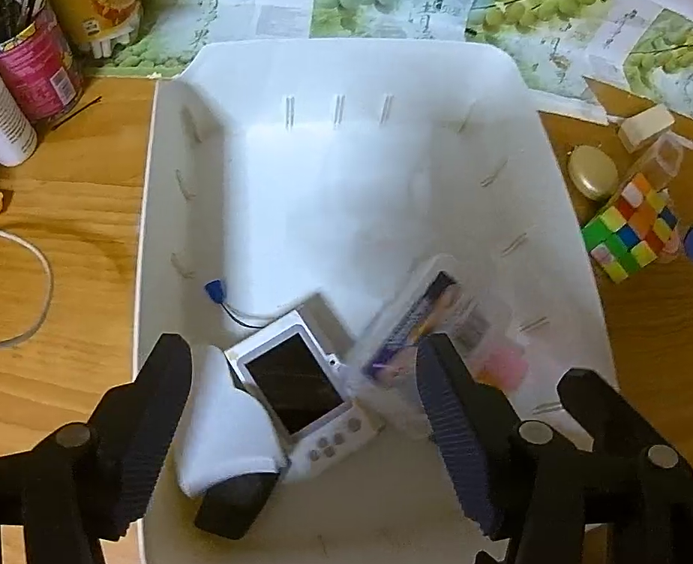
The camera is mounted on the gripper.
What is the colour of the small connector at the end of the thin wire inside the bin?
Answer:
Blue.
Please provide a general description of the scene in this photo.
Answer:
A large open container stands on a table and holds a few items, including a device with a screen and a clear plastic case. Various small objects are scattered on the table around it, and dark gripper fingers extend into view from the bottom.
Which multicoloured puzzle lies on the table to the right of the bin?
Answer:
A Rubik's-style cube.
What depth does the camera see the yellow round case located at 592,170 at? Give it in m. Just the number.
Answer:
0.358
